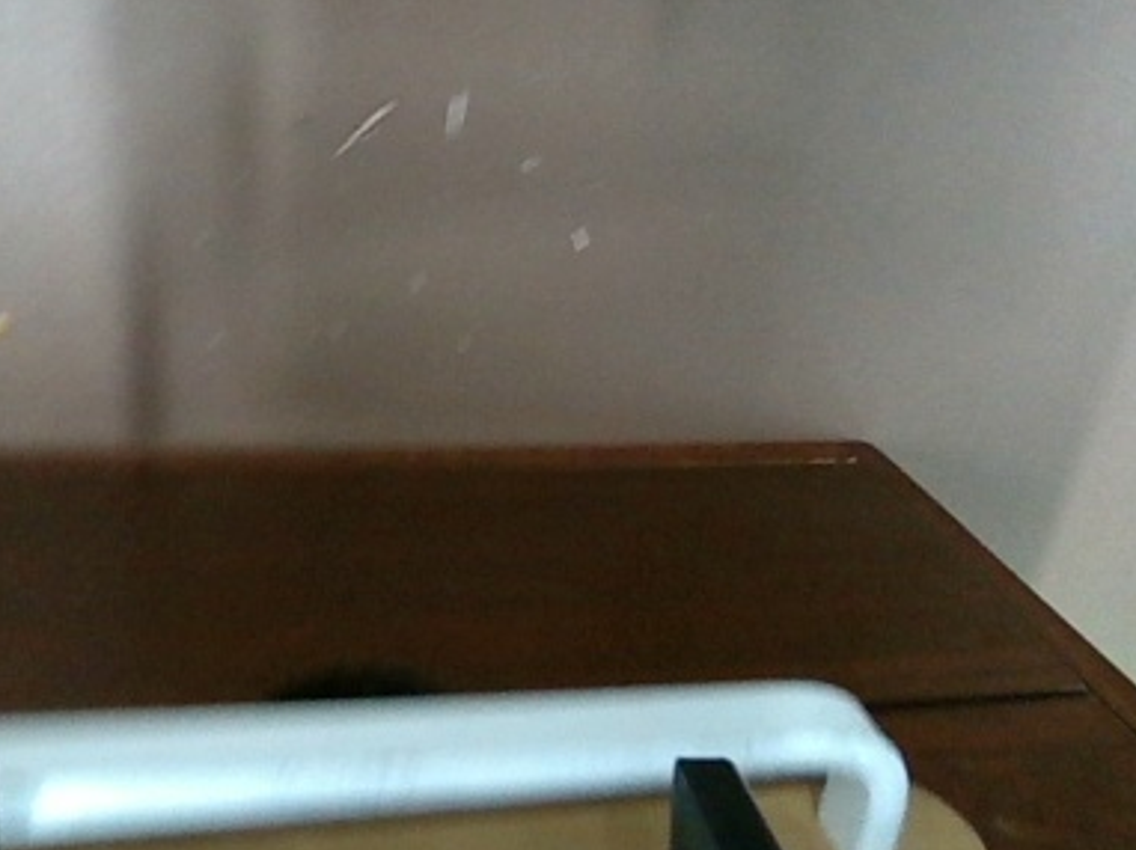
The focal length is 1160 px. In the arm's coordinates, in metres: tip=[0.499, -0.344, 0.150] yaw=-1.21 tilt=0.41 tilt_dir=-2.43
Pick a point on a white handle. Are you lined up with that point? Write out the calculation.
White handle: at (370, 759)
Going straight down, the gripper lands at: (333, 790)
Error right in the image ≈ 0.006 m
Error up in the image ≈ 0.003 m
Image right, in the arm's axes = (cos(yaw), sin(yaw)) = (cos(-1.21), sin(-1.21)) = (0.353, -0.936)
Image up, in the arm's axes = (-sin(yaw), cos(yaw)) = (0.936, 0.353)
Move = error right · image right + error up · image up = 0.006 · (0.353, -0.936) + 0.003 · (0.936, 0.353) = (0.005, -0.005) m
Goal = tip + move = (0.499, -0.344) + (0.005, -0.005) = (0.504, -0.349) m
Distance to move = √(0.005² + (-0.005)²) = 0.007 m
Lined up (within 0.02 m)? 0.007 < 0.02, so yes
